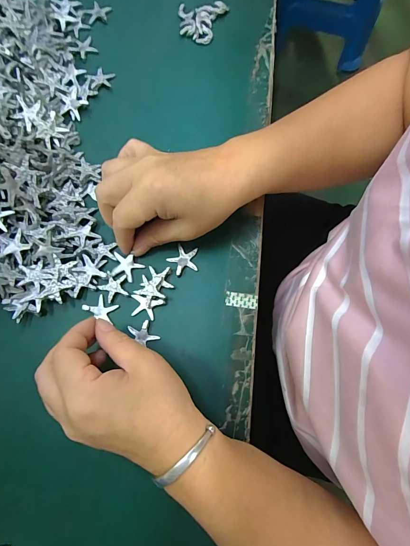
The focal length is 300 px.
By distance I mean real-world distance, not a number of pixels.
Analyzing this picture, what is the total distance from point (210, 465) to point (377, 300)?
152 mm

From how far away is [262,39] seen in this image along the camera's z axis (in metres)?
0.336

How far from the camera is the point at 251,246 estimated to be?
0.275 m

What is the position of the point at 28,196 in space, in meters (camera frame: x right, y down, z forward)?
(-0.155, -0.065, 0.272)

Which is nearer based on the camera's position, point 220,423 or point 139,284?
point 220,423

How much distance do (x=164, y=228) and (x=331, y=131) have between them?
0.158 meters

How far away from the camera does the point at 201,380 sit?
24.2 centimetres

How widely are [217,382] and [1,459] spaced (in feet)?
0.606

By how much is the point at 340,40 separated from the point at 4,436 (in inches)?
57.52

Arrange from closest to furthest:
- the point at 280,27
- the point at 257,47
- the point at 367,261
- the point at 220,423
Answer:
the point at 367,261, the point at 220,423, the point at 257,47, the point at 280,27

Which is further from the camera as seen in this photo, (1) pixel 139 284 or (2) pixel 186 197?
(1) pixel 139 284

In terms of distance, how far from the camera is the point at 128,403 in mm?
170

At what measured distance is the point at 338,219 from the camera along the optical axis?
0.370m

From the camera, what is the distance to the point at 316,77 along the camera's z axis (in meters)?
1.188

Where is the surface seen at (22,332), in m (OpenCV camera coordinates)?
(-0.159, 0.054, 0.259)

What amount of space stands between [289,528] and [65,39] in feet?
1.561

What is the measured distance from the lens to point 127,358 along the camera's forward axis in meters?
0.196

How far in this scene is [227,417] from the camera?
0.234 m

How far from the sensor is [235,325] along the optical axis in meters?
0.255

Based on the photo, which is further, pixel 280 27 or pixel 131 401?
pixel 280 27

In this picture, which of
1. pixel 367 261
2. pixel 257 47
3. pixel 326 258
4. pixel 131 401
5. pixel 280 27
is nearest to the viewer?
pixel 131 401

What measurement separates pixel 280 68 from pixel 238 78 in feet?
3.355

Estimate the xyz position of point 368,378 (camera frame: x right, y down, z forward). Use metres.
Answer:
(0.101, 0.066, 0.173)
